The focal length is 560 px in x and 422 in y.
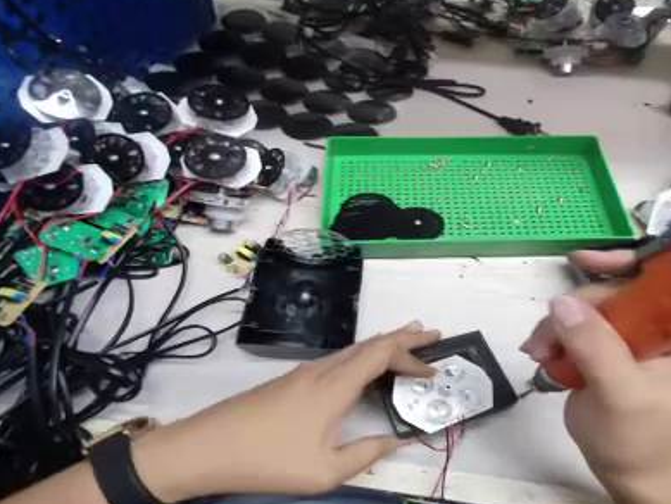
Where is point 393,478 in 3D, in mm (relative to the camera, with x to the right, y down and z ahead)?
(36, 181, 338)

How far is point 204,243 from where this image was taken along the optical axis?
47.2 centimetres

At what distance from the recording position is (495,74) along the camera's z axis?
1.921 feet

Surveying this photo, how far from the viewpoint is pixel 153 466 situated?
282 mm

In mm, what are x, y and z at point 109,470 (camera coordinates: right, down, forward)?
(-104, 135, 282)

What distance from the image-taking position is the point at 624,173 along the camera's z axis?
469 mm

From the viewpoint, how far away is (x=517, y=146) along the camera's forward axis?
0.499 meters

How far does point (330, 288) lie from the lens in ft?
1.369

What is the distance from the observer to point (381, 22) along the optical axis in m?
0.634

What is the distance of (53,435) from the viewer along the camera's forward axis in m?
0.373

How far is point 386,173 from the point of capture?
0.496 meters

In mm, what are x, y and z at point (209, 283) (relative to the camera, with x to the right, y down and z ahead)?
(-93, 32, 444)
